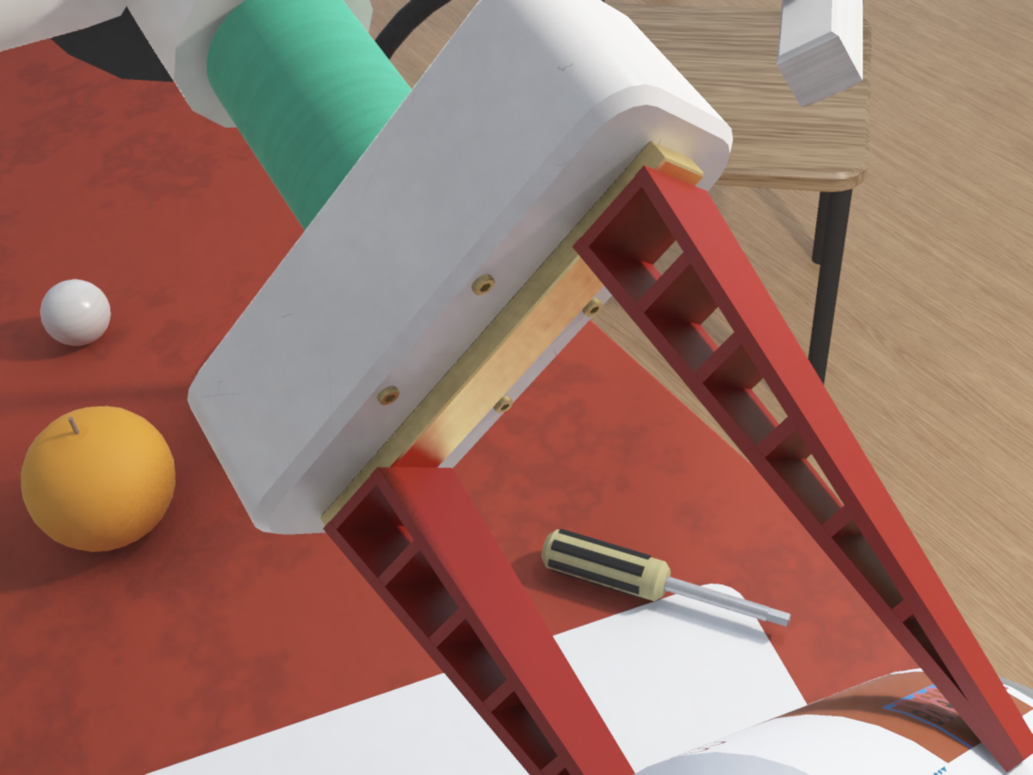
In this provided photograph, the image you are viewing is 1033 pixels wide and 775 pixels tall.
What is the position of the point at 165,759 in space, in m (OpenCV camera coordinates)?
(-0.156, 0.165, 0.540)

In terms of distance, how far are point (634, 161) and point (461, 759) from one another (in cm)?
35.4

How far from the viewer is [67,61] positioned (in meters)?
0.991

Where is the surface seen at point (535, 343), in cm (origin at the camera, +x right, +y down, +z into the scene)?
(0.4, -1.0, 27.1)

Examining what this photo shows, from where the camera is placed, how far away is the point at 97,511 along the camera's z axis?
0.583 m

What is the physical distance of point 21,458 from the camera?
678 mm

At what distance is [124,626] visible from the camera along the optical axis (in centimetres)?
59.2

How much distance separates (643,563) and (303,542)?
0.176m

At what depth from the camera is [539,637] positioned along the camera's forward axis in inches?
10.59

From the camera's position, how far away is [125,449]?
591 millimetres

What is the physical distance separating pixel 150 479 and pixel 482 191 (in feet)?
1.320

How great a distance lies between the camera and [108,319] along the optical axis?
73.4 cm

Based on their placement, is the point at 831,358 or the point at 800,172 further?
the point at 831,358

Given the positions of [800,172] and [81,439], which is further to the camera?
[800,172]

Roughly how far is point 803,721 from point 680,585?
0.372 meters

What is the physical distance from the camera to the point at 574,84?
0.233 m

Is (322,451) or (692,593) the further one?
(692,593)
